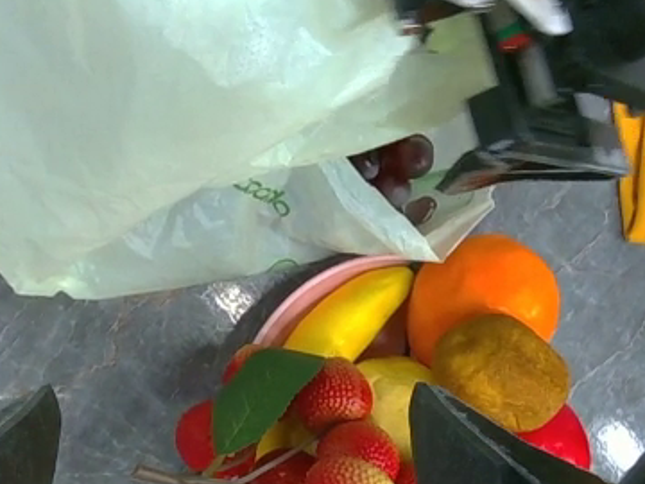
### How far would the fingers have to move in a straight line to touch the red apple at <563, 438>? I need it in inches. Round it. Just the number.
11

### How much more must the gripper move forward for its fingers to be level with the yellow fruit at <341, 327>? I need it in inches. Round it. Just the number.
6

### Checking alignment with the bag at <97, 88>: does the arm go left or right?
left

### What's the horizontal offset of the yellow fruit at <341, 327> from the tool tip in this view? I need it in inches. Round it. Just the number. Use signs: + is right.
+2

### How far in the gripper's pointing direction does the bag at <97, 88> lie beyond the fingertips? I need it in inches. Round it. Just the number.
4

